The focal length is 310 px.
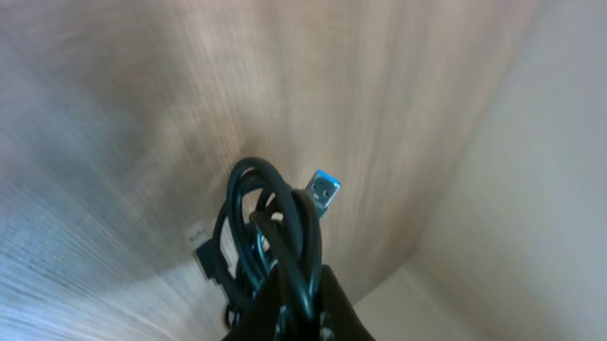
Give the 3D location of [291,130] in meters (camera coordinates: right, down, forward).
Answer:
(-0.009, -0.030, 0.234)

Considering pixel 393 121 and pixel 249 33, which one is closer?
pixel 249 33

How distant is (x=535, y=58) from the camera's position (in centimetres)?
37.2

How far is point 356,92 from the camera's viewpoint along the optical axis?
0.831 feet

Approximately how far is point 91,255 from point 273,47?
175 mm

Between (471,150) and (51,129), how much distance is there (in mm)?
546

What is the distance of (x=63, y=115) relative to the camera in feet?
0.448

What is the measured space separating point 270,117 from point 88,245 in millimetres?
140

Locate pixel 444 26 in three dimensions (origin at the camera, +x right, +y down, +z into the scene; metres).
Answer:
(0.122, -0.125, 0.265)

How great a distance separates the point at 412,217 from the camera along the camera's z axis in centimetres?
61.7

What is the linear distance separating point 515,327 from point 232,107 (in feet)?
2.510

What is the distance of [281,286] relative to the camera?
0.083 meters

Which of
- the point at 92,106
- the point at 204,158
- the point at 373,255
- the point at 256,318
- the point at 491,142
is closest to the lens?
the point at 256,318

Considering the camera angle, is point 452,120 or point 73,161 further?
point 452,120

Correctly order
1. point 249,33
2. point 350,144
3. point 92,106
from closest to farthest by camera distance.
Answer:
point 92,106 → point 249,33 → point 350,144

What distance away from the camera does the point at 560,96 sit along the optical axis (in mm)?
371

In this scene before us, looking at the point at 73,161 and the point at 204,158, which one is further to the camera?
the point at 204,158

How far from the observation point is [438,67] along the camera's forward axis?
0.306m

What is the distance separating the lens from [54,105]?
0.132 meters

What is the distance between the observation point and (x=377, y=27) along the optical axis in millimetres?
219

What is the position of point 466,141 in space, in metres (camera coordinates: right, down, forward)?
(0.268, -0.048, 0.502)

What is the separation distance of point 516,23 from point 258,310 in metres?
0.420

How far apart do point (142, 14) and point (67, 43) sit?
3.1cm
